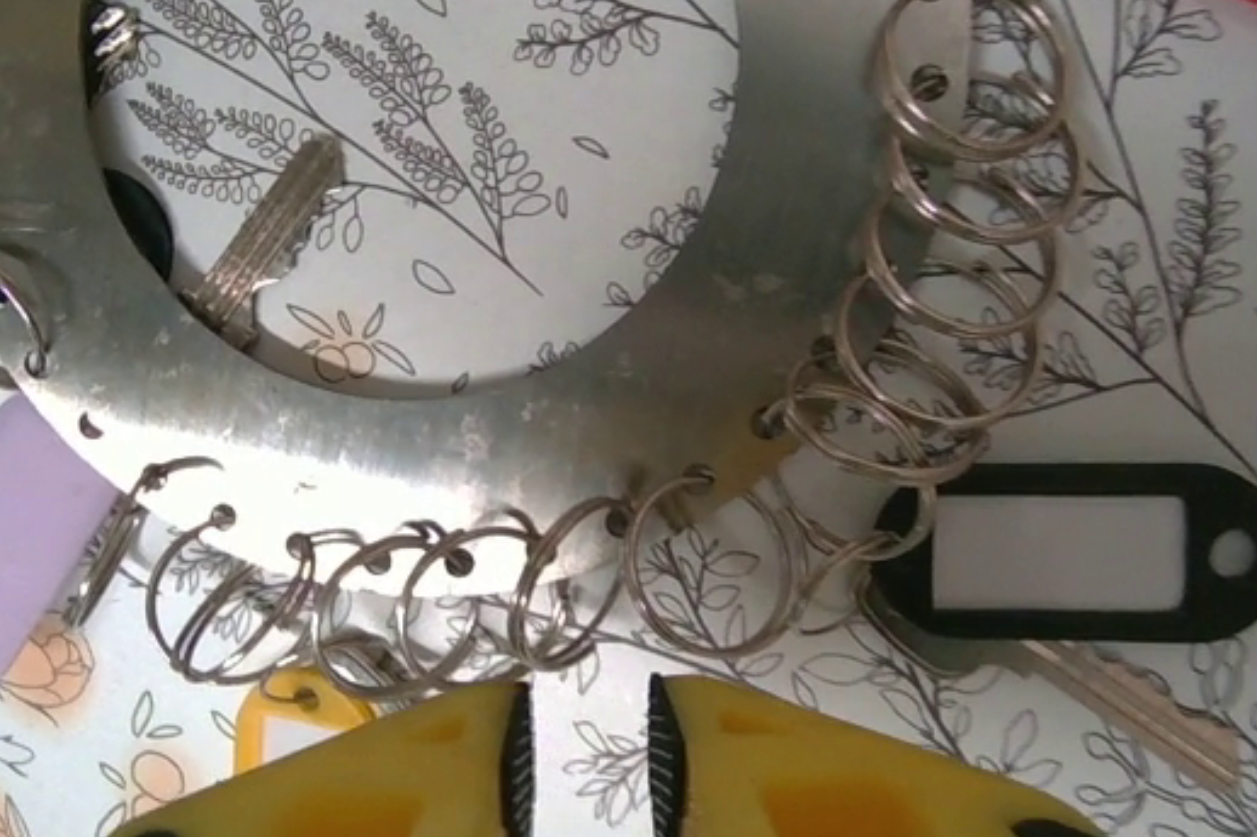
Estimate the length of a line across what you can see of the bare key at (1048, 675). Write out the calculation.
True size ≈ 5.0 cm
Opposite edges: (859, 597), (1238, 754)
Size in the image = √((1238 − 859)² + (754 − 597)²) = 410 px
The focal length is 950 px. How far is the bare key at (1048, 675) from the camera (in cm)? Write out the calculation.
Distance from the camera = focal length × true size ÷ size in the image = 950 × 5.0 ÷ 410 = 11.6 cm
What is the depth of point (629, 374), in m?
0.124
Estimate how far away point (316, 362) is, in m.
0.131
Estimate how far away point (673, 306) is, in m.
0.122
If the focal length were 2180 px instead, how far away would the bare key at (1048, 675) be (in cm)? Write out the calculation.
Distance from the camera = focal length × true size ÷ size in the image = 2180 × 5.0 ÷ 410 = 26.6 cm
